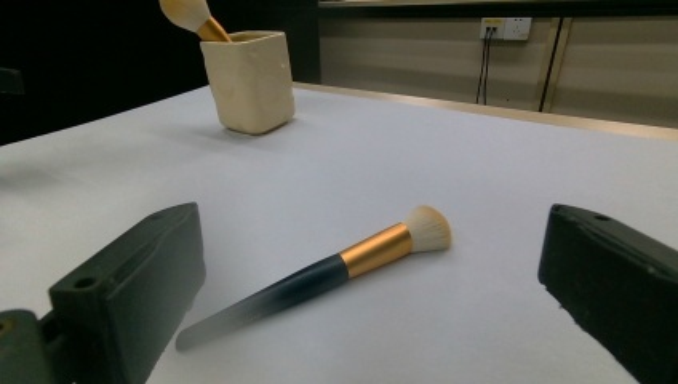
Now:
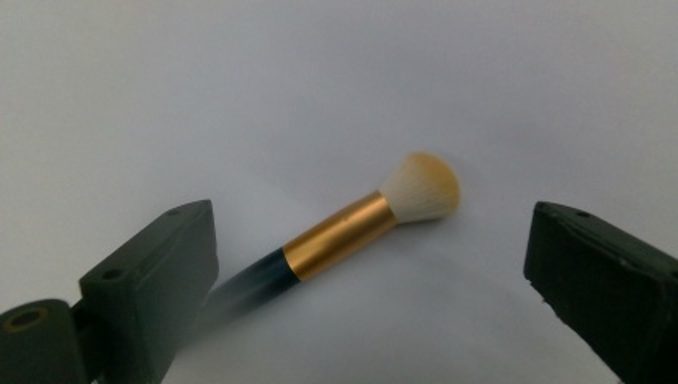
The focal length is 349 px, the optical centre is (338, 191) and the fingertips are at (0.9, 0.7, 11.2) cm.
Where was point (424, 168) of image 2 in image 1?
[428, 211]
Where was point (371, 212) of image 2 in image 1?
[397, 233]
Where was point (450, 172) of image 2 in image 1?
[446, 220]
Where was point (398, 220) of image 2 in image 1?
[413, 247]
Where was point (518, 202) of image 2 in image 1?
[501, 242]
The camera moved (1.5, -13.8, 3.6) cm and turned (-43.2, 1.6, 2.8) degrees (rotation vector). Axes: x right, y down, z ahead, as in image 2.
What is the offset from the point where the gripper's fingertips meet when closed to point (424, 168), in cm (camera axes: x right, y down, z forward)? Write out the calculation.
Same point in image 1: (428, 211)
Lens distortion: small
With the camera's turn undone = (428, 211) rotated by (43.2, -1.6, -2.8) degrees = (436, -106)
Disparity in y = -106 - 168 = -274 px
Pixels from centre = -106 - 191 = -297 px
Depth = (focal length * move down - pixels from centre * move ahead) / disparity = (349 * (-13.8) - (-297) * 3.6) / (-274) = (-4816.2 - (-1069.2)) / (-274) = -3747 / (-274) = 13.7 cm
Right of the camera = (x - centre x) * depth / focal length = (424 - 338) * 13.7 / 349 = 3.4 cm
Down from the camera = (y - centre y) * depth / focal length = (168 - 191) * 13.7 / 349 = -0.9 cm
Offset = (right, down, depth) - fingertips = (3.4, -0.9, 13.7) - (0.9, 0.7, 11.2) = (2.5, -1.6, 2.5) cm
Between the fingers? no
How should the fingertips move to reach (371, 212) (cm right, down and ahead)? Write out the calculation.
Same point in image 1: (397, 233)
Lens distortion: small
With the camera's turn undone = (397, 233) rotated by (43.2, -1.6, -2.8) degrees = (394, -69)
Disparity in y = -69 - 212 = -281 px
Pixels from centre = -69 - 191 = -260 px
Depth = (focal length * move down - pixels from centre * move ahead) / disparity = (349 * (-13.8) - (-260) * 3.6) / (-281) = (-4816.2 - (-936)) / (-281) = -3880.2 / (-281) = 13.8 cm
Right of the camera = (x - centre x) * depth / focal length = (371 - 338) * 13.8 / 349 = 1.3 cm
Down from the camera = (y - centre y) * depth / focal length = (212 - 191) * 13.8 / 349 = 0.8 cm
Offset = (right, down, depth) - fingertips = (1.3, 0.8, 13.8) - (0.9, 0.7, 11.2) = (0.4, 0.1, 2.6) cm
Between the fingers? no
